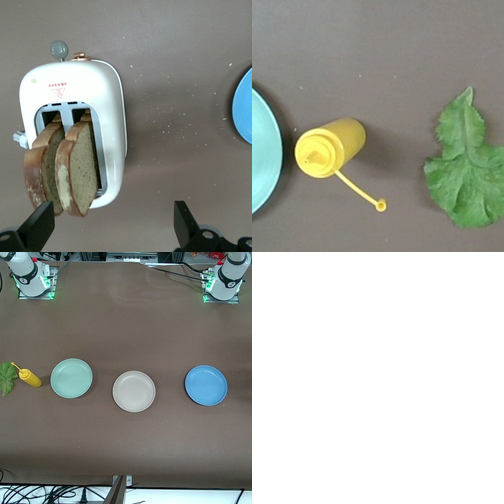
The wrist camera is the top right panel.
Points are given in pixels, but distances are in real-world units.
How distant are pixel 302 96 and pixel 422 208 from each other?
0.674 ft

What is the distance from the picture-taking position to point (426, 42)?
0.568 metres

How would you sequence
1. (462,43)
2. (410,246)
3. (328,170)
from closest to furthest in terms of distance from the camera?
(328,170) → (462,43) → (410,246)

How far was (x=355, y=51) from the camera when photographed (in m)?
0.581

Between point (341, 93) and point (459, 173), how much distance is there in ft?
0.575

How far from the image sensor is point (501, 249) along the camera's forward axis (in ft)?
1.919

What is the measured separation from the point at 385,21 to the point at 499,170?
228 millimetres

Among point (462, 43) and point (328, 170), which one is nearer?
point (328, 170)

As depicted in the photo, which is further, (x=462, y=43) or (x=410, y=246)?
(x=410, y=246)

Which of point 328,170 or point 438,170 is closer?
point 328,170

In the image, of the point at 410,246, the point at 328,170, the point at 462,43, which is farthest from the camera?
the point at 410,246

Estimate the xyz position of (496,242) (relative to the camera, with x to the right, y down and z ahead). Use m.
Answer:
(0.150, 0.149, 0.585)

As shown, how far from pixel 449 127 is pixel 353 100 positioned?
12.3cm

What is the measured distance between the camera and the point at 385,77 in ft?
1.902

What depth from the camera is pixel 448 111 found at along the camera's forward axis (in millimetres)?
567

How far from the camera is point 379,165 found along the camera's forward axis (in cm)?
59.4

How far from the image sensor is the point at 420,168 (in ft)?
1.927

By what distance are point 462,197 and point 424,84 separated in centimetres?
14.6

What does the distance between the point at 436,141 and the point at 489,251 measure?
6.17 inches

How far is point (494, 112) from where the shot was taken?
56.7cm

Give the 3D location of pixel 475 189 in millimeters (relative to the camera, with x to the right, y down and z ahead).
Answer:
(120, 78, 569)

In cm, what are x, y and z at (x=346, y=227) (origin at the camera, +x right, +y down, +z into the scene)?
(-3.9, 13.0, 60.9)

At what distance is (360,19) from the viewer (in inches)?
22.65
